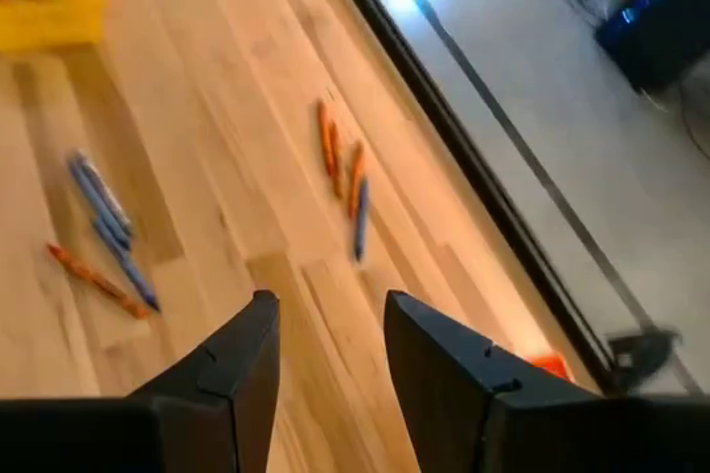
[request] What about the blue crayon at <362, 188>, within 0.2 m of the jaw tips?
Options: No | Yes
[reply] No
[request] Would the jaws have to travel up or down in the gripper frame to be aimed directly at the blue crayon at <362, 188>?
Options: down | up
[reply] down
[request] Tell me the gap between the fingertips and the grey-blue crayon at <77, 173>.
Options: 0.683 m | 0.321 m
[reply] 0.321 m
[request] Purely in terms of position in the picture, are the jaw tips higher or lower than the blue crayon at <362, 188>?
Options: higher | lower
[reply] lower
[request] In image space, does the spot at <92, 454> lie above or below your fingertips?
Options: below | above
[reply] below
